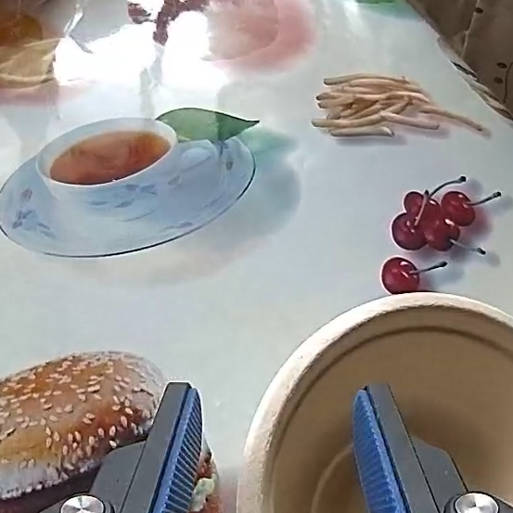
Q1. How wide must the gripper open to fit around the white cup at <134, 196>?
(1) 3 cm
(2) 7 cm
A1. (2)

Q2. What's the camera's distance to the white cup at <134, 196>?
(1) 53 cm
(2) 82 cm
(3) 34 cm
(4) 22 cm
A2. (4)

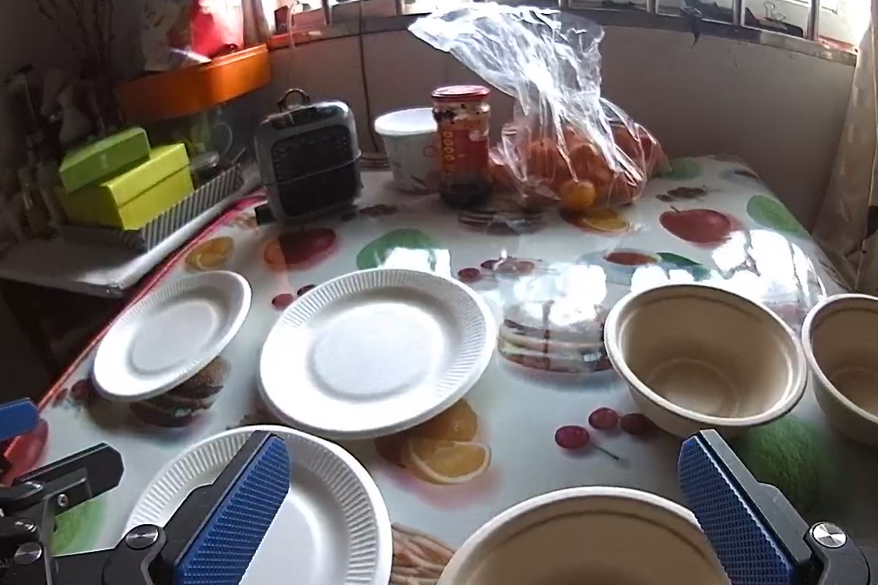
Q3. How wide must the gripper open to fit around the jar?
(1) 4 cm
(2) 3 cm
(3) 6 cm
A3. (3)

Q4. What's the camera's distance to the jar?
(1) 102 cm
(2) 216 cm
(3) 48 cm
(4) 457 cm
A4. (3)

